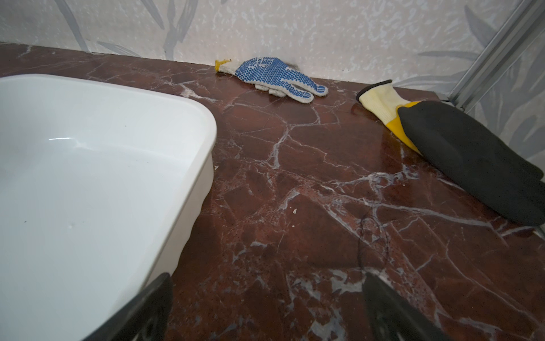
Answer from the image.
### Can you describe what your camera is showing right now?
I see a dark red marble-patterned surface with a white plastic tub on the left and two work gloves lying near a patterned wall.

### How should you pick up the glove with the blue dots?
Pinch a fold of its fabric gently and lift it straight up.

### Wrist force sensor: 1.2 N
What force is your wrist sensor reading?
My wrist force sensor reads 1.2 N.

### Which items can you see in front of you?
I can see a white plastic tub, a blue-dotted glove and a black glove with yellow and cream near its cuff.

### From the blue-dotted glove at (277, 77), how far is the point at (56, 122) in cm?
About 29.7 cm

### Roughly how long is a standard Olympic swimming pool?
An Olympic swimming pool is 50 metres long.

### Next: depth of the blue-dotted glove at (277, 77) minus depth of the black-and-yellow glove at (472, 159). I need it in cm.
About 12.3 cm

